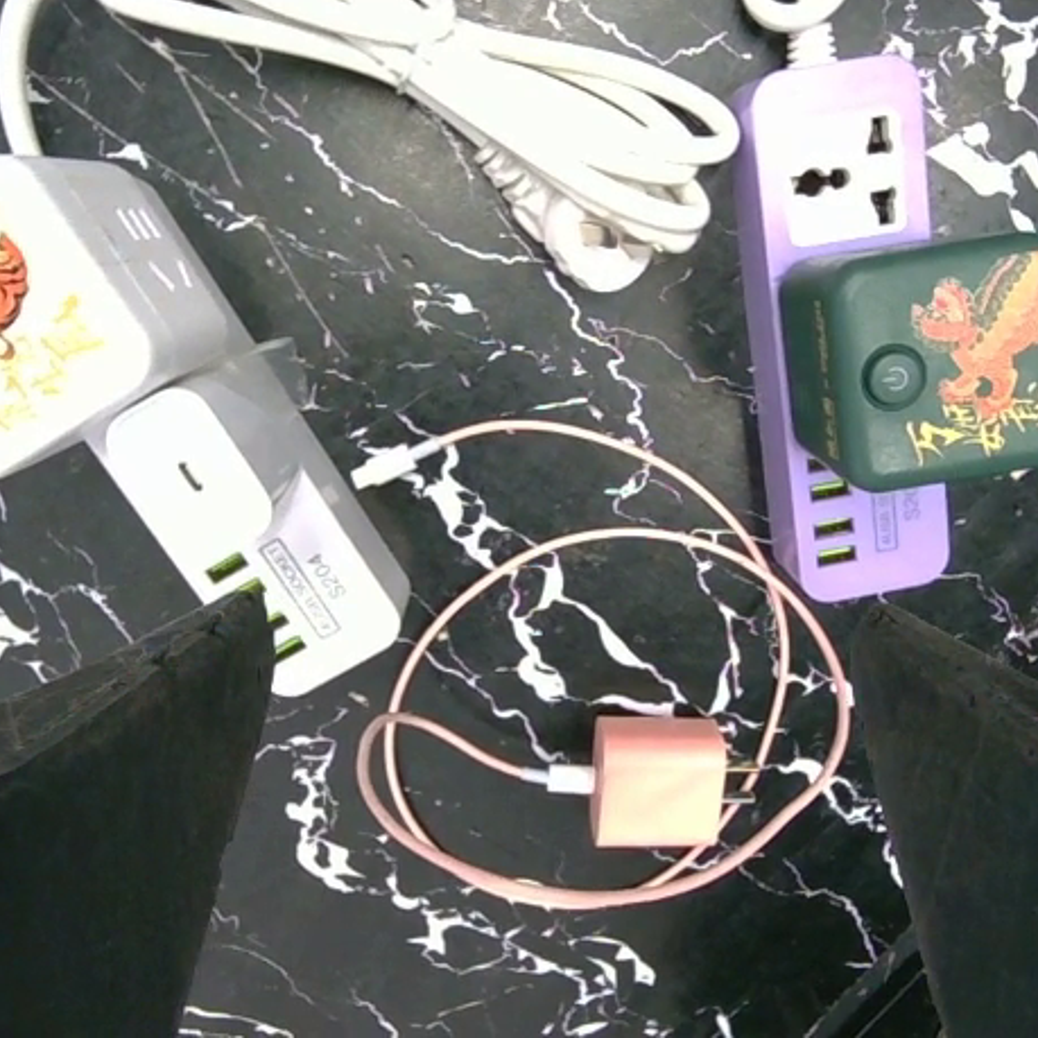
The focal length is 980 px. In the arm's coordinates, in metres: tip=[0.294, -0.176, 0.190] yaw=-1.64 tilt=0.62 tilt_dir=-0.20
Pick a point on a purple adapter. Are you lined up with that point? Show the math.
Purple adapter: at (828, 179)
Where the gripper would land if lowered vertically: (514, 422)
Gap right in the picture: about 0.089 m
Gap up in the picture: about 0.074 m
Picture right, in the arm's axes = (cos(yaw), sin(yaw)) = (cos(-1.64), sin(-1.64)) = (-0.069, -0.998)
Picture up, in the arm's axes = (-sin(yaw), cos(yaw)) = (0.998, -0.069)
Move = gap right * picture right + gap up * picture up = 0.089 * (-0.069, -0.998) + 0.074 * (0.998, -0.069) = (0.068, -0.094) m
New position = tip + move = (0.294, -0.176) + (0.068, -0.094) = (0.362, -0.270) m
Length of the move = sqrt(0.068^2 + (-0.094)^2) = 0.116 m
Lined up (within 0.02 m)? 0.116 >= 0.02, so no
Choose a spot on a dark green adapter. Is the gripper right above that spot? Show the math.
Dark green adapter: at (928, 369)
Where the gripper would land if lowered vertically: (514, 422)
Gap right in the picture: about 0.094 m
Gap up in the picture: about 0.029 m
Picture right, in the arm's axes = (cos(yaw), sin(yaw)) = (cos(-1.64), sin(-1.64)) = (-0.069, -0.998)
Picture up, in the arm's axes = (-sin(yaw), cos(yaw)) = (0.998, -0.069)
Move = gap right * picture right + gap up * picture up = 0.094 * (-0.069, -0.998) + 0.029 * (0.998, -0.069) = (0.022, -0.096) m
New position = tip + move = (0.294, -0.176) + (0.022, -0.096) = (0.316, -0.272) m
Length of the move = sqrt(0.022^2 + (-0.096)^2) = 0.098 m
Lined up (within 0.02 m)? 0.098 >= 0.02, so no
